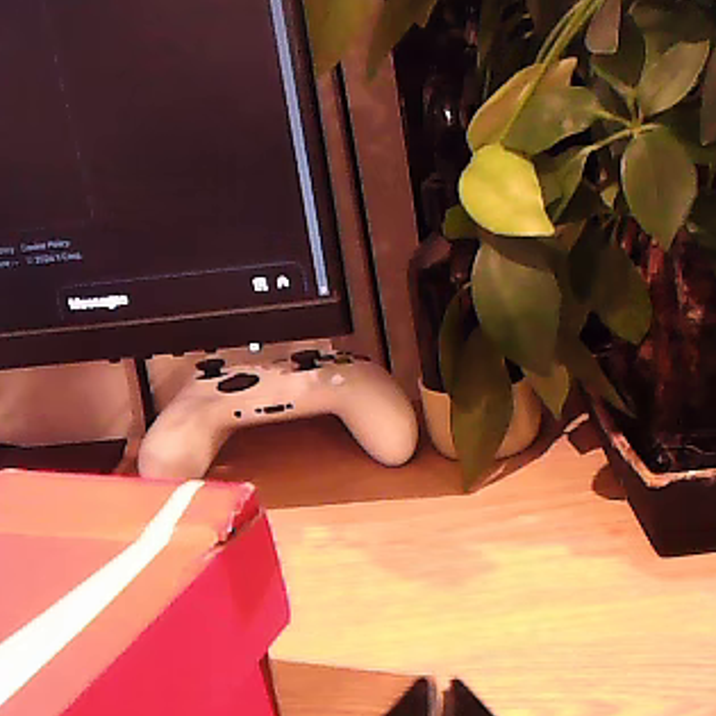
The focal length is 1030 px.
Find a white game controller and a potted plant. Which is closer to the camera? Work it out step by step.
White game controller: pixel (230, 396), depth ≈ 60.1 cm
Potted plant: pixel (714, 94), depth ≈ 37.3 cm
Depths: 37.3 < 60.1
Closer to the camera: potted plant
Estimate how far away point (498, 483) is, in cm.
55.3
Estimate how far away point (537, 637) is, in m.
0.43
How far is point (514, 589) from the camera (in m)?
0.46
